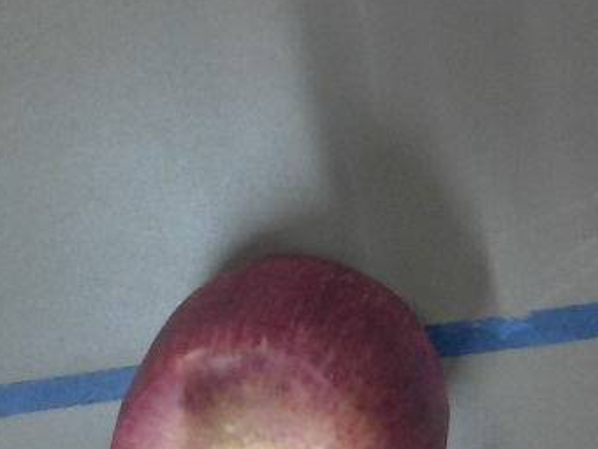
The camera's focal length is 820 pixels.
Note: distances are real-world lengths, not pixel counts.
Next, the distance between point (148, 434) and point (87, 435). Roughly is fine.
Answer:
8 cm
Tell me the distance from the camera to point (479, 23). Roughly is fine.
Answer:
19 cm
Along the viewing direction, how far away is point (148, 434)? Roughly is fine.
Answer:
17 cm
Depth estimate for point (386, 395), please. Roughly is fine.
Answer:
17 cm
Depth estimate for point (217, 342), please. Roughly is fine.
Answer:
17 cm
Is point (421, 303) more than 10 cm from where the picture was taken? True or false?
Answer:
true
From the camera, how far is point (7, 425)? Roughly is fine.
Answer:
24 cm
